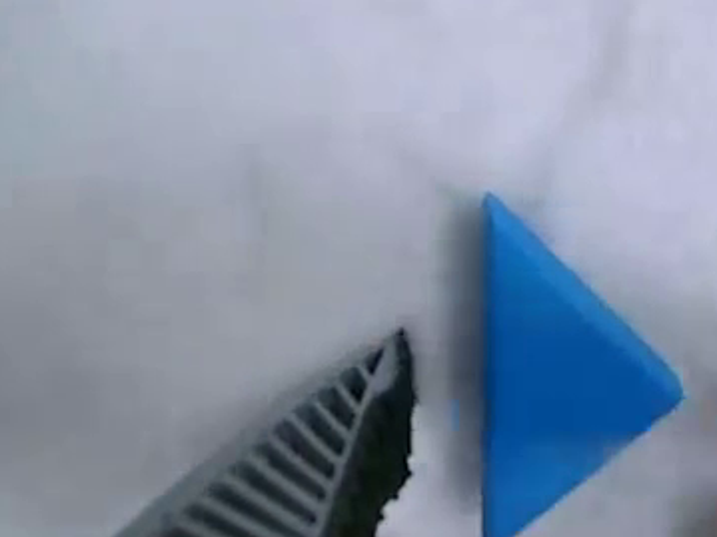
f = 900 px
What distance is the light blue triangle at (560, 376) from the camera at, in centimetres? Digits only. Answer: 10.9
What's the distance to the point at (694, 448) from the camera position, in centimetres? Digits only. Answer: 12.1
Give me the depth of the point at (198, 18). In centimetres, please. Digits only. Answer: 10.9
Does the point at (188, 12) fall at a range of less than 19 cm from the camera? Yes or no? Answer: Yes
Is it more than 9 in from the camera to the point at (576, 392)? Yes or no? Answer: No
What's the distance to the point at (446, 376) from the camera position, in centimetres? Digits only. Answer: 12.1
